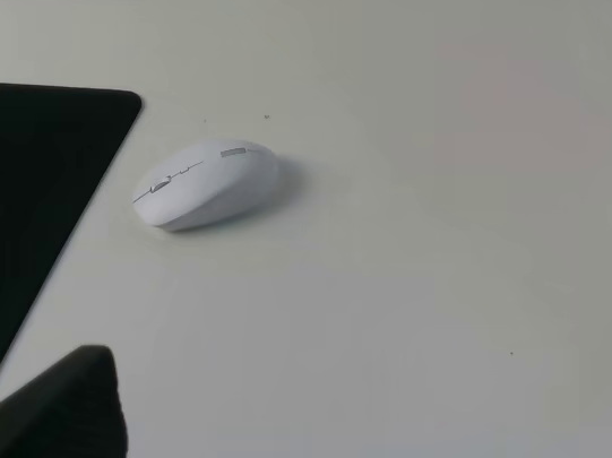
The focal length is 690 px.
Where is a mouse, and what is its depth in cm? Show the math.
Location: (207, 183)
Edges: (133, 204), (281, 161)
Span in the image = √((281 − 133)² + (204 − 161)²) = 154 px
True span ≈ 10.6 cm
Depth = focal length × true span ÷ span in the image = 690 × 10.6 ÷ 154 = 47.5 cm
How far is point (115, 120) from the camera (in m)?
0.562
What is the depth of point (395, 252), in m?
0.455
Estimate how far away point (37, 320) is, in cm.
42.9
